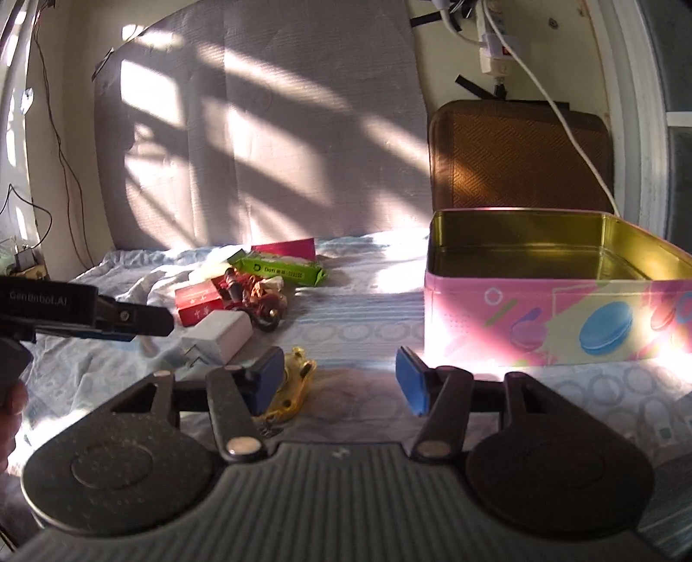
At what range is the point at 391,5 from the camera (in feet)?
1.36

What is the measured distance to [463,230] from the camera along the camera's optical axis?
0.48m

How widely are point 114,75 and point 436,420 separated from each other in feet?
3.00

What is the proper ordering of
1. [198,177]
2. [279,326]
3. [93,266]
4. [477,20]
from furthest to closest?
[93,266] > [198,177] > [477,20] > [279,326]

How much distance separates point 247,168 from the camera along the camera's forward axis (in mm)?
577

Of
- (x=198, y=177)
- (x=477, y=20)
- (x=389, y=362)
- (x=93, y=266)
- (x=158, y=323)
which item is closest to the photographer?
(x=158, y=323)

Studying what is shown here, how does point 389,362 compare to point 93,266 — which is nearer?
point 389,362

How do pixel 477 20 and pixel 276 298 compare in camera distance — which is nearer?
pixel 276 298

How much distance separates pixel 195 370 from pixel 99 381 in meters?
0.11

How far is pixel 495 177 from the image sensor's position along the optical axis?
18.71 inches

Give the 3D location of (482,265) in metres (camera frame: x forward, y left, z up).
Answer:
(0.431, -0.207, 0.019)

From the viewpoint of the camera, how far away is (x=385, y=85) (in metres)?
0.47

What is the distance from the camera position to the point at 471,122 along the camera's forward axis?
0.45 metres

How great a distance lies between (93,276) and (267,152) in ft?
1.66

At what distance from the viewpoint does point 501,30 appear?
1.197ft

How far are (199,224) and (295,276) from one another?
1.169ft

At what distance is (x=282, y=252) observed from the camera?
1.599 feet

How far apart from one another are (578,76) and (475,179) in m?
0.32

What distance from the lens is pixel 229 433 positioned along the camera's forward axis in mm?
61

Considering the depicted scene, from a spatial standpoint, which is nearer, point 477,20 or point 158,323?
point 158,323

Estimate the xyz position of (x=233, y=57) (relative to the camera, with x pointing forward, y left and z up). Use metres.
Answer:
(0.491, 0.199, 0.424)

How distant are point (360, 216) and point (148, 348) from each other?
41.1cm

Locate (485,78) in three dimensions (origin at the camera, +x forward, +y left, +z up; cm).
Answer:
(43.4, -25.5, 34.3)
